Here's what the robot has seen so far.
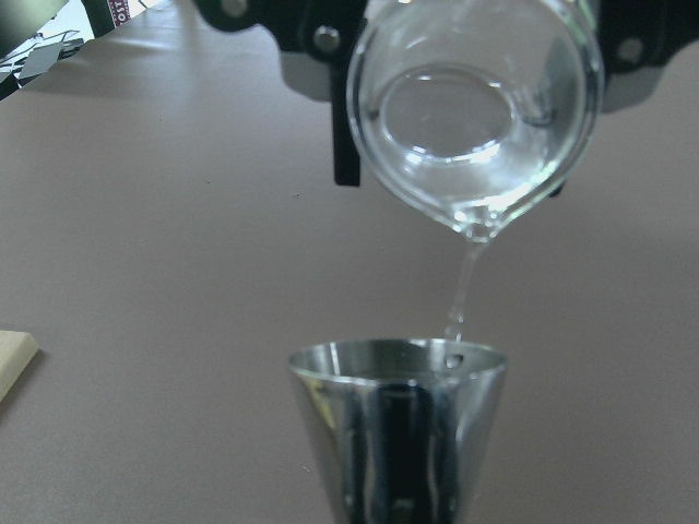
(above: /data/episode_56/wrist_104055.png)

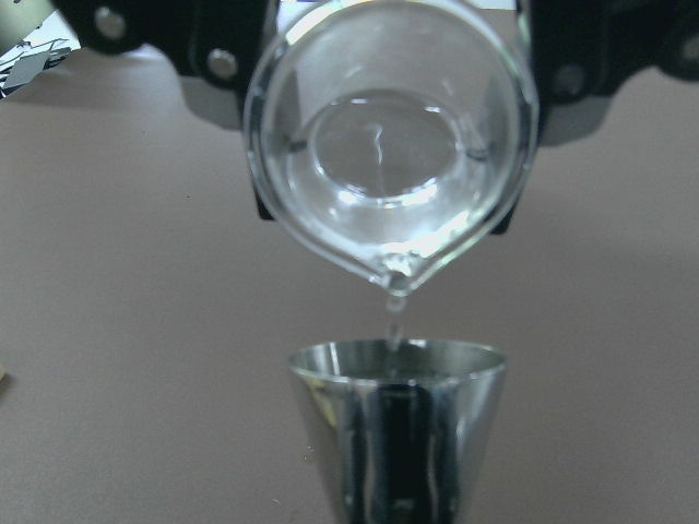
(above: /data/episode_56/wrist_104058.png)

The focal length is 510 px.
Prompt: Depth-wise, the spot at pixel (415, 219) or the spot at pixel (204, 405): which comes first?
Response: The spot at pixel (415, 219).

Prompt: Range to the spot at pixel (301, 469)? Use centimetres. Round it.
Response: Roughly 29 centimeters.

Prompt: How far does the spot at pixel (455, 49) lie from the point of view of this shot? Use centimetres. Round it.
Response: Roughly 10 centimeters.

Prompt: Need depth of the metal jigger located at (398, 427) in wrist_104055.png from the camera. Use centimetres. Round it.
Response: Roughly 10 centimeters.

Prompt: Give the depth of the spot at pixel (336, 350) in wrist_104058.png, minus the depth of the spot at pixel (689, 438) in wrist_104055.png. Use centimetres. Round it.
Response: -17 centimeters.

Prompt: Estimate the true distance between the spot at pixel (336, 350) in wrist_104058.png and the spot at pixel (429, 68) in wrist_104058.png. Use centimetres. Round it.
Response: Roughly 7 centimeters.

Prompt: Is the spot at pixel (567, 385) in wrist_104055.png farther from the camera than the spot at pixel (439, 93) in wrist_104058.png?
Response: Yes.

